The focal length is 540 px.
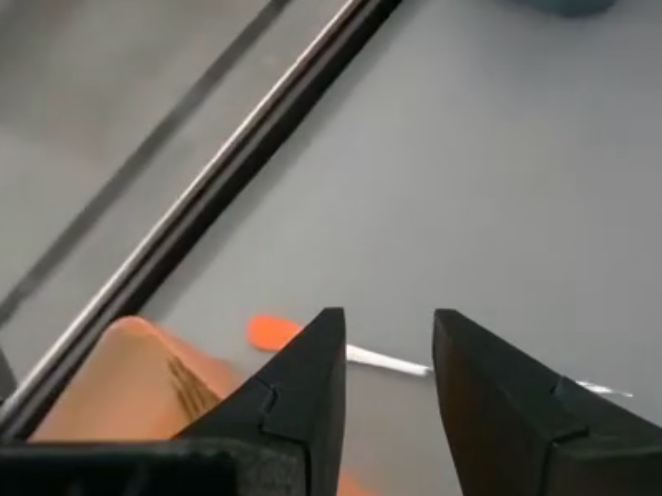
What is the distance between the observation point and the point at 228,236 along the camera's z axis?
354 millimetres

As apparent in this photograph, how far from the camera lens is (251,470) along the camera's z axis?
3.6cm

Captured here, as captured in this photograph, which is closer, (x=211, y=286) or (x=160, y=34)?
(x=211, y=286)

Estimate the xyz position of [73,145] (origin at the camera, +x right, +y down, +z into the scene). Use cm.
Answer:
(-84.2, -33.8, 176.3)

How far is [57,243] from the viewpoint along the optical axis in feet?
5.37

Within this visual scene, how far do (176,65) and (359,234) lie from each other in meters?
1.59

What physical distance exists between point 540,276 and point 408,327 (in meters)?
0.07

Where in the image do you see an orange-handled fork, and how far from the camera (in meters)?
(377, 360), 0.285 meters

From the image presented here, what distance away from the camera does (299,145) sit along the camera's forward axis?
356 mm

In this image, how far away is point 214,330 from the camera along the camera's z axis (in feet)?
1.09

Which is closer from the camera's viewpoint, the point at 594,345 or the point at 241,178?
the point at 594,345

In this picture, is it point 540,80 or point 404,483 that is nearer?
point 404,483

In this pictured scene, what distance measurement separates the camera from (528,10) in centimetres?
32.4

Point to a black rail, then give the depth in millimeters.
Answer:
(254,131), 356 millimeters

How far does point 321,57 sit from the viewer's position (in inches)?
14.16

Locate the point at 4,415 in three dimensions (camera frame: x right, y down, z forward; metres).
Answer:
(-0.215, 0.110, 0.357)

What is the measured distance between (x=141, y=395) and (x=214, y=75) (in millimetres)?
1482

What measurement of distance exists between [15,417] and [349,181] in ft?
0.87

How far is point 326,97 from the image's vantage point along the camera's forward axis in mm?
362
